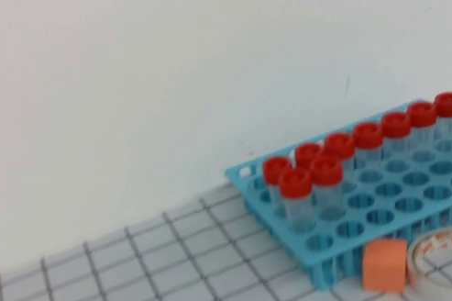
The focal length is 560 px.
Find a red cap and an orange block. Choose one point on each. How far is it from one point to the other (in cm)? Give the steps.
Red cap: at (450, 105), depth ≈ 57.5 cm
Orange block: at (385, 254), depth ≈ 49.2 cm
Gap in the image plane ≈ 17.1 cm
Depth gap = 57.5 - 49.2 = 8.3 cm
Total distance = sqrt(gap in the image plane^2 + depth gap^2) = sqrt(17.1^2 + 8.3^2) = 19.0 cm
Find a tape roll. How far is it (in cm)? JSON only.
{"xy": [446, 238], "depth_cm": 54.3}
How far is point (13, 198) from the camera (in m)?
0.584
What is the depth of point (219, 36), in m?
0.611
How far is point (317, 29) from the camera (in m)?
0.667
